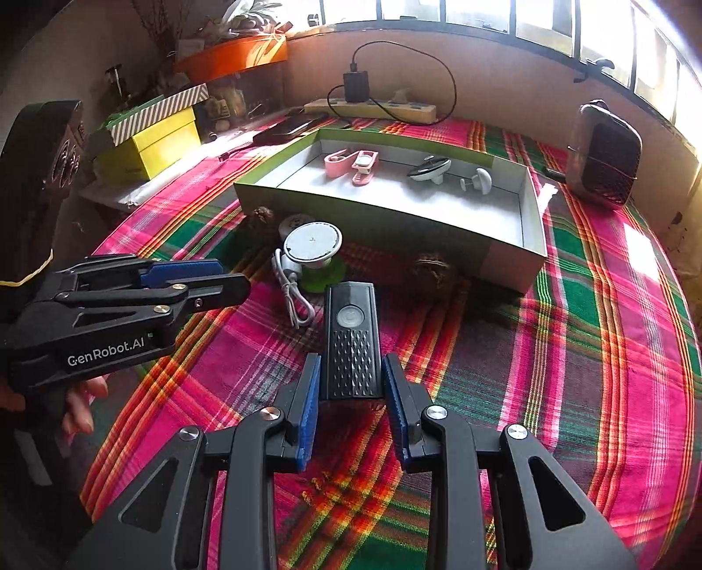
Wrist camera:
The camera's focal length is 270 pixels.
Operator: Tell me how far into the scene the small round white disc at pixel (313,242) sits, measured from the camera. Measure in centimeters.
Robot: It's roughly 15.1 cm from the lens.
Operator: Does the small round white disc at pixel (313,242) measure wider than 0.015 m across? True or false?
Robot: True.
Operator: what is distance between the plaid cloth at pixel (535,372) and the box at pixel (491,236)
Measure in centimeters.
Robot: Estimated: 8.3 cm.
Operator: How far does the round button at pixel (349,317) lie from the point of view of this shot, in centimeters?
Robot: Estimated at 12.4 cm.
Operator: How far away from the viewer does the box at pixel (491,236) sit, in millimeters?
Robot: 138 mm from the camera.
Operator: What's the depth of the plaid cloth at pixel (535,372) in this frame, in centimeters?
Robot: Approximately 12.2 cm.
